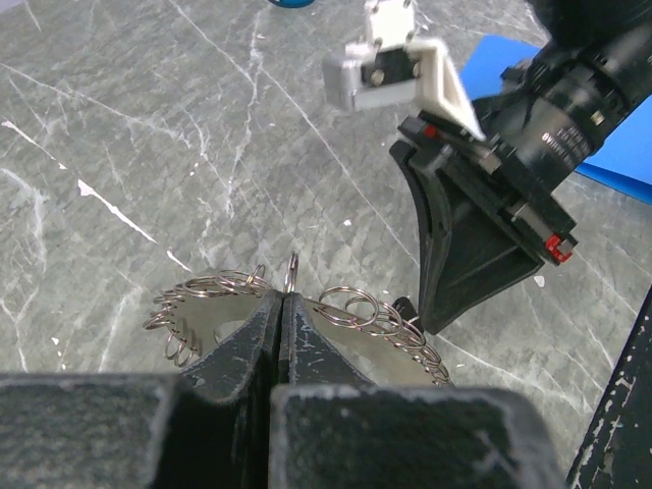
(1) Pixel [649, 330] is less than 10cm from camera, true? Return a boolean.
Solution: false
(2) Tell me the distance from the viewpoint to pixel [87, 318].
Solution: roughly 31.2cm
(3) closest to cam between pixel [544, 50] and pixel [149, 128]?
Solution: pixel [544, 50]
